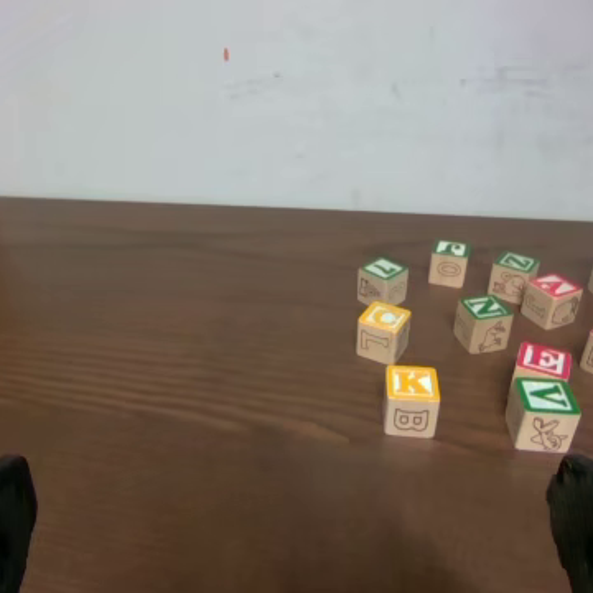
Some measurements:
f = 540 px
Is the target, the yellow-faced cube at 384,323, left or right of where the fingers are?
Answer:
Right
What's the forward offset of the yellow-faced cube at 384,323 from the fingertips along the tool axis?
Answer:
0.254 meters
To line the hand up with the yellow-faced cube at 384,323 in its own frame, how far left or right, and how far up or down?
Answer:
Right by 0.067 meters, down by 0.107 meters
